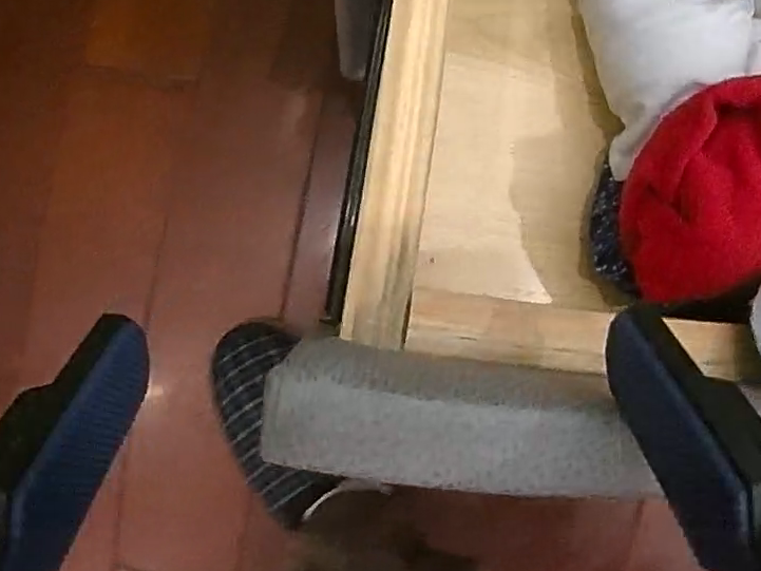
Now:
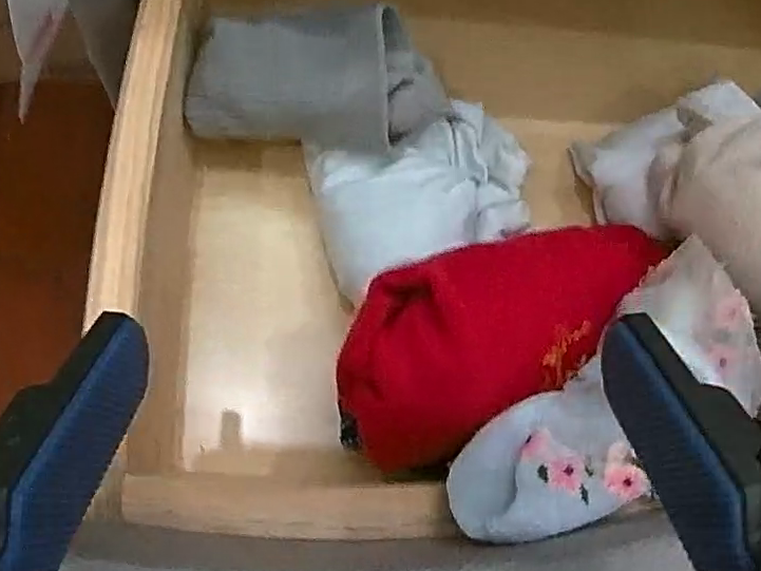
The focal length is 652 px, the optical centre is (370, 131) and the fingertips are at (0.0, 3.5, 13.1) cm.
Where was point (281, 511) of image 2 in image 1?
[576, 339]
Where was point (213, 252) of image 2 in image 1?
[463, 44]
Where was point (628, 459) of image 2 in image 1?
out of view
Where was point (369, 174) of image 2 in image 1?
out of view
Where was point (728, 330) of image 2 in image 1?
out of view
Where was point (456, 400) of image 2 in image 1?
out of view
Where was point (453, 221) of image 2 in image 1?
[738, 48]
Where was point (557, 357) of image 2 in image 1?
out of view
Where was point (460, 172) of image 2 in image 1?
[739, 0]
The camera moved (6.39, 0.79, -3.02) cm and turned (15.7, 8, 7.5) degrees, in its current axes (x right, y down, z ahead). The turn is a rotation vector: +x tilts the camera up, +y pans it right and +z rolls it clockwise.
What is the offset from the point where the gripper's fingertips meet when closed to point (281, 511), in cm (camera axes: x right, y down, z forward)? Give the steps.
Same point in image 1: (576, 339)
Lens distortion: too large to triangulate
Depth ≈ 15.2 cm
Right of the camera ≈ -2.4 cm
Down from the camera ≈ 10.2 cm
From the fingertips = (right, down, depth) - fingertips = (-2.4, 10.2, 15.2) - (0.0, 3.5, 13.1) = (-2.4, 6.7, 2.1) cm
Between the fingers? no
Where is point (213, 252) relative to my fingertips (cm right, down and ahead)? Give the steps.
Same point in image 1: (463, 44)
Lens distortion: small
Without the rotation = (463, 44) rotated by (-15.7, -8, -7.5) degrees = (371, 218)
Shift in x = 371 - 213 = 158 px
Pixels from centre = 371 - 370 = 1 px
Depth = (focal length * move right - pixels from centre * move ahead) / shift = (652 * 6.39 - 1 * (-3.02)) / 158 = (4166.28 - (-3.02)) / 158 = 4169.3 / 158 = 26.4 cm
Right of the camera ≈ -6.6 cm
Down from the camera ≈ 5.1 cm
From the fingertips = (right, down, depth) - fingertips = (-6.6, 5.1, 26.4) - (0.0, 3.5, 13.1) = (-6.6, 1.6, 13.3) cm
Between the fingers? no
